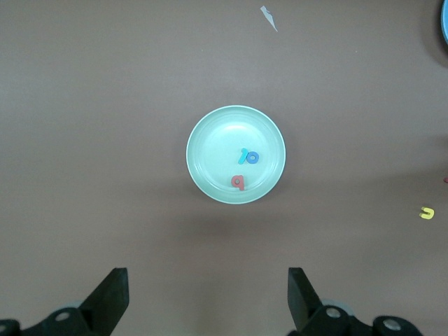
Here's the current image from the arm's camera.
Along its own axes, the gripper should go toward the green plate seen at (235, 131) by 29 mm to the right and 109 mm up.
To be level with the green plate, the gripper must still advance 399 mm.
